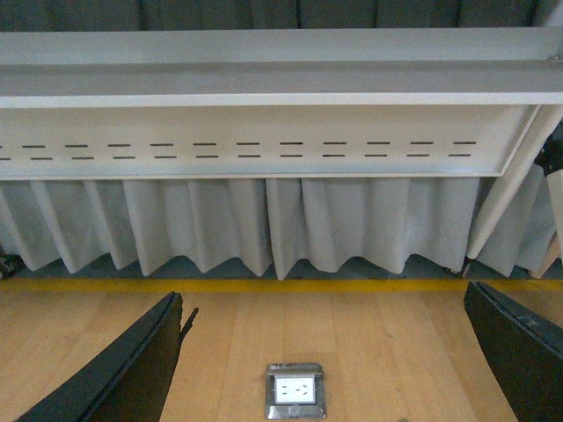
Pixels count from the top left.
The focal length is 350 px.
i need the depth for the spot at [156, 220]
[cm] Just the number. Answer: 89.5
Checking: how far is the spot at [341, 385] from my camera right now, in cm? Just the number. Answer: 71.2
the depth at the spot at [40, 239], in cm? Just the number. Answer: 95.5
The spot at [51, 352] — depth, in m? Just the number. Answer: 0.794
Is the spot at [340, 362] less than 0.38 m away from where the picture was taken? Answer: No.
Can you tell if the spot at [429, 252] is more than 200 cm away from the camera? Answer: No.
